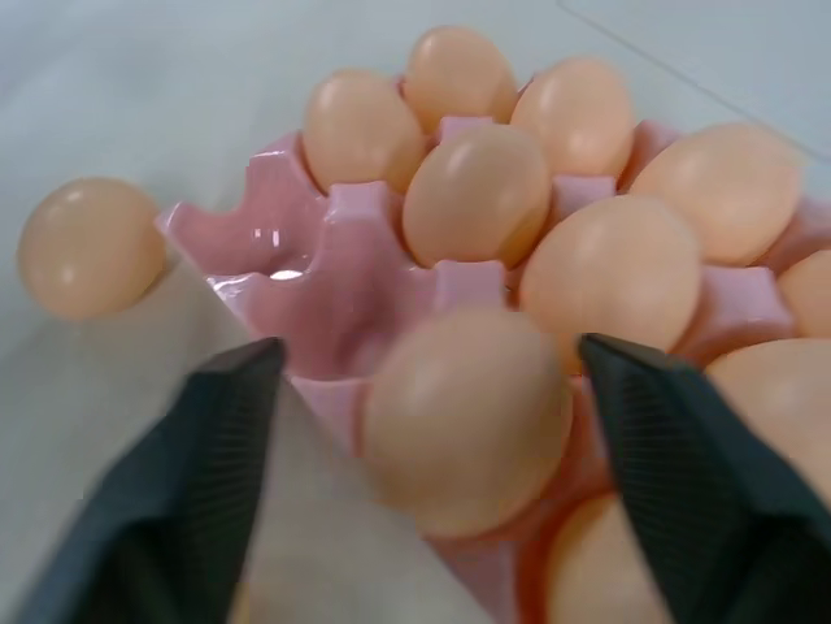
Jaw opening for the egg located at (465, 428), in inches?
Close to 1.6in.

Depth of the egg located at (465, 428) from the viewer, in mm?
I'd estimate 87mm.

